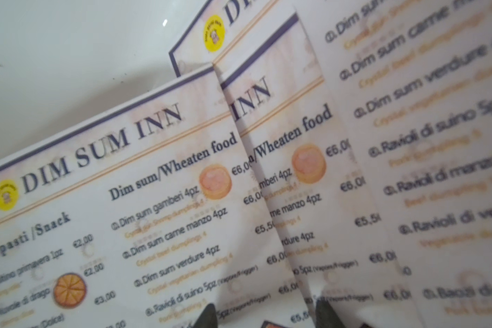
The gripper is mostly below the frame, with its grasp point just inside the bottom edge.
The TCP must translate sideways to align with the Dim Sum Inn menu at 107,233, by 7.1 centimetres left.
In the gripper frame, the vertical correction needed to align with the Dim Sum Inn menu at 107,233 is 2.4 centimetres up.
